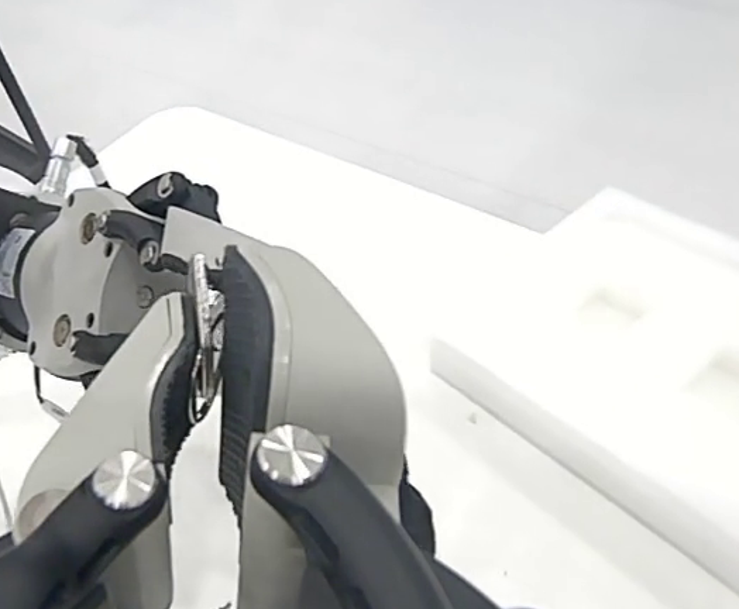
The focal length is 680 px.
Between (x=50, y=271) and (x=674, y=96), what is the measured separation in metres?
1.798

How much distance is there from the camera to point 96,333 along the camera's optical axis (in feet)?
0.726

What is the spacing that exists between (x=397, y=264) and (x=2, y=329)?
14.43 inches

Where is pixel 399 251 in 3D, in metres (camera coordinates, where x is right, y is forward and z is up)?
(0.021, 0.600, 0.045)

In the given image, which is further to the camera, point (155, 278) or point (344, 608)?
point (155, 278)

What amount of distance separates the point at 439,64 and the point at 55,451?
2.041m

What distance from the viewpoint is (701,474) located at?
41.7 cm

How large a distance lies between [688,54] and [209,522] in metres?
1.871

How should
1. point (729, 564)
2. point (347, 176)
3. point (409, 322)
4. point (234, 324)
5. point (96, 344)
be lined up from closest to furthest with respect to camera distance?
point (234, 324) < point (96, 344) < point (729, 564) < point (409, 322) < point (347, 176)

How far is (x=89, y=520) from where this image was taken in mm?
76

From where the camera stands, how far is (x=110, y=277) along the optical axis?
0.731 ft

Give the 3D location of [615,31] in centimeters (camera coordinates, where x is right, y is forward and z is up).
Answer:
(67.0, 199.7, 75.8)

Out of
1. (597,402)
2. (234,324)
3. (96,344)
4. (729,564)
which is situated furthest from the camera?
(597,402)

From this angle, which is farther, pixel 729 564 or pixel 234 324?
pixel 729 564

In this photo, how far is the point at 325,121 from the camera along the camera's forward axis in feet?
6.096

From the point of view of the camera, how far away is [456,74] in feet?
6.384

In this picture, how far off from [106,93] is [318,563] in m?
2.347

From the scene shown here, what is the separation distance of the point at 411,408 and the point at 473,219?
20.0 cm

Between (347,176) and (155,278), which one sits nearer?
(155,278)

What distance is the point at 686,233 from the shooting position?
21.06 inches

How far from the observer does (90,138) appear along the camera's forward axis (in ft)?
6.403

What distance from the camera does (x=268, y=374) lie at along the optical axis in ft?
0.330

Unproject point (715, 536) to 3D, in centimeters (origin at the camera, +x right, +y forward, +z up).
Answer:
(18.3, 39.7, -12.5)
